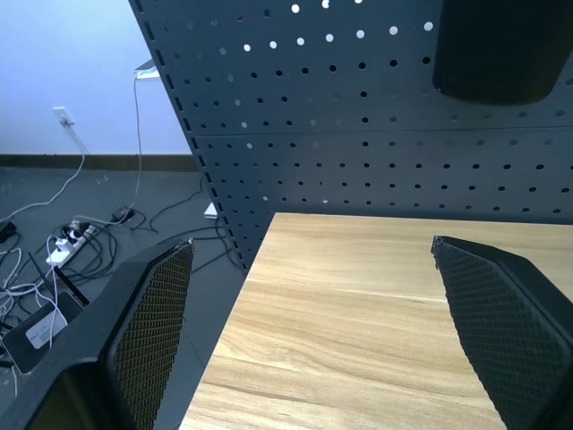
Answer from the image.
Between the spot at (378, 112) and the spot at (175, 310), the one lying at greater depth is the spot at (378, 112).
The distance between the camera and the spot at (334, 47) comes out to 27.2 centimetres.
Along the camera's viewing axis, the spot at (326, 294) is 32.2 centimetres out.
